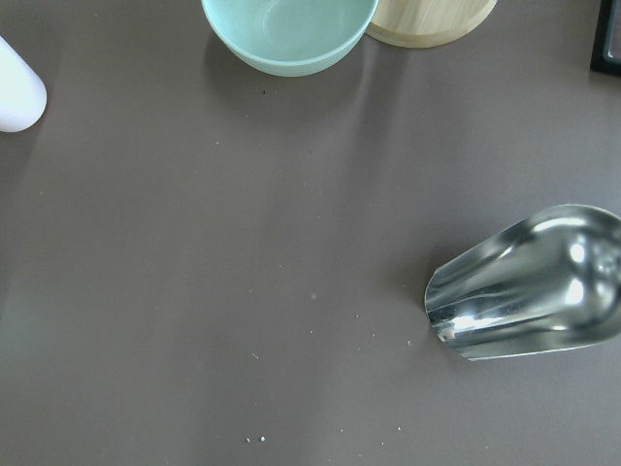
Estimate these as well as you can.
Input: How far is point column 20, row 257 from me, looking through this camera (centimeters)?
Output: 36.6 centimeters.
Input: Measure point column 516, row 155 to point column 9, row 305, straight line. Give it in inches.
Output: 16.8 inches.
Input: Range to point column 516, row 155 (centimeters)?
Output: 36.3 centimeters.
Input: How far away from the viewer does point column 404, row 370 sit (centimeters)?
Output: 34.2 centimeters.
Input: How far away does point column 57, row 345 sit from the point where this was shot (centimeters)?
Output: 35.4 centimeters.
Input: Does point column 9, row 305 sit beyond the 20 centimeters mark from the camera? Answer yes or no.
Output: Yes.
